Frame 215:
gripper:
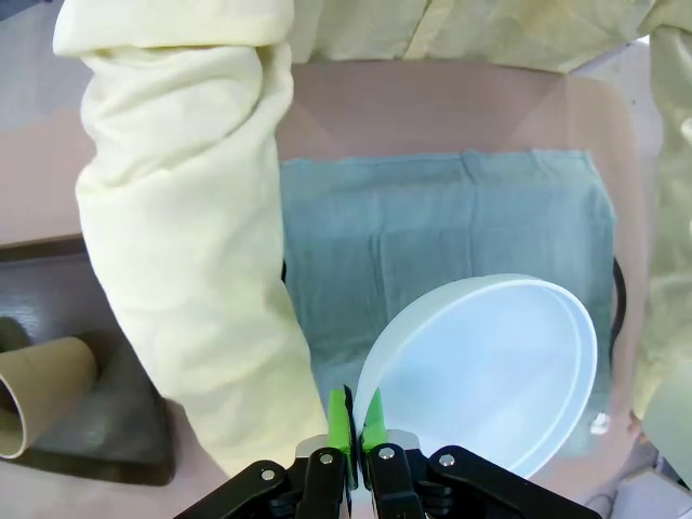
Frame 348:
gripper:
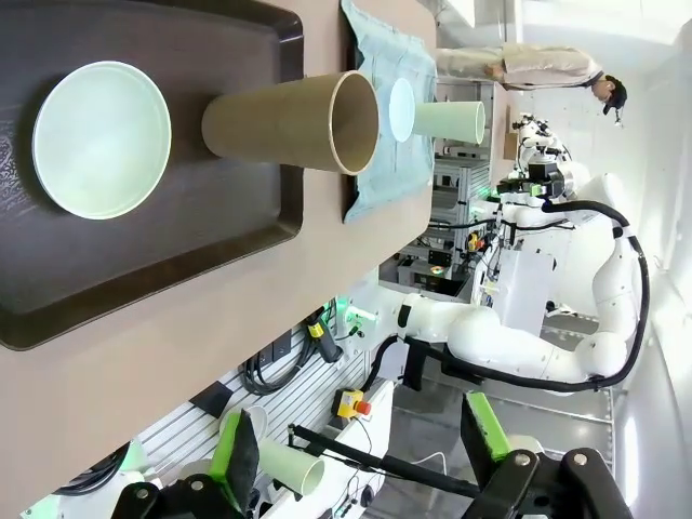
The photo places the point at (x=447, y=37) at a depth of 134 inches.
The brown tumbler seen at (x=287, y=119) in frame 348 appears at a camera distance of 12 inches.
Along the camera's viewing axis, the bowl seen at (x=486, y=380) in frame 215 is 7 inches out.
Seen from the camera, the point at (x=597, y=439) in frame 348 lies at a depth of 119 inches.
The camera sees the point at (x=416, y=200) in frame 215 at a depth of 15 inches.
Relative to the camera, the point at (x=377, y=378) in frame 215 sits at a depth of 5 inches.
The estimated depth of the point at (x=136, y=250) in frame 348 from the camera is 13 inches.
